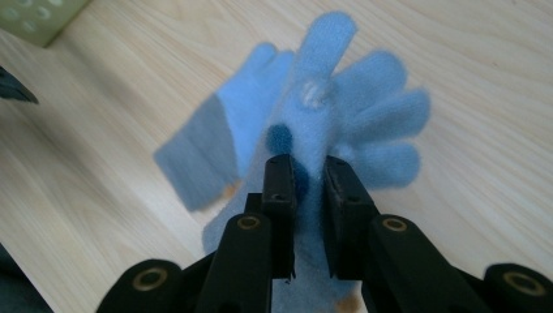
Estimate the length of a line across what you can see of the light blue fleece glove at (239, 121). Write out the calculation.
Physical size ≈ 11.9 cm
Edges: (175, 190), (287, 71)
Apparent size = √((287 - 175)² + (190 - 71)²) = 163 px
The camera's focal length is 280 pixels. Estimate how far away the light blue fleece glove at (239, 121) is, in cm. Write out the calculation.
Depth = focal length × physical size / apparent size = 280 × 11.9 / 163 = 20.4 cm
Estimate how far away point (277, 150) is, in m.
0.10
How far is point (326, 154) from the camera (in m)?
0.09
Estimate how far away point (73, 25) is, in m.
0.26
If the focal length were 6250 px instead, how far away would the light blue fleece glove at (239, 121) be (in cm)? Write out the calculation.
Depth = focal length × physical size / apparent size = 6250 × 11.9 / 163 = 456.3 cm
